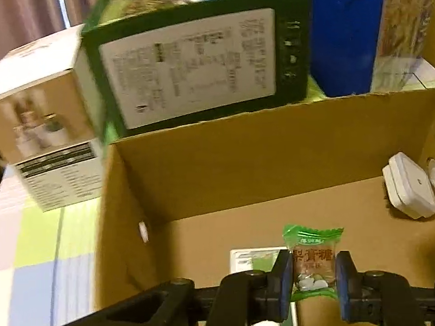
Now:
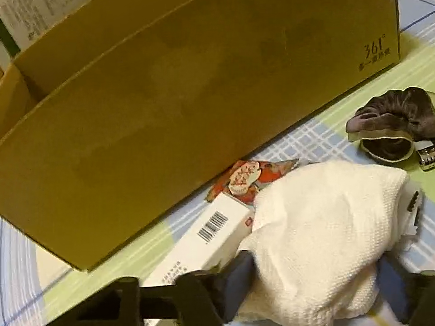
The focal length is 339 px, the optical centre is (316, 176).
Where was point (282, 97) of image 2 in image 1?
out of view
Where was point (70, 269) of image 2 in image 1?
out of view
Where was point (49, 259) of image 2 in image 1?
out of view
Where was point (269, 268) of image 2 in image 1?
out of view
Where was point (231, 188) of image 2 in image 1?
out of view
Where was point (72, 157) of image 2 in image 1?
out of view
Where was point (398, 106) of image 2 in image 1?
out of view
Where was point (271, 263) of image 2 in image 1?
out of view
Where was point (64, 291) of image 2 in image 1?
out of view
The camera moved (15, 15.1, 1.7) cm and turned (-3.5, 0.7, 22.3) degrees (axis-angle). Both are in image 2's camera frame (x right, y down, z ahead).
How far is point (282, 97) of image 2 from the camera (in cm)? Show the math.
Match in image 1: out of view, so can't triangulate
Depth by eye ~ 24.4 cm
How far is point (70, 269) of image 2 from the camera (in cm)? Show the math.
Match in image 1: out of view, so can't triangulate
Depth by eye ~ 22.8 cm
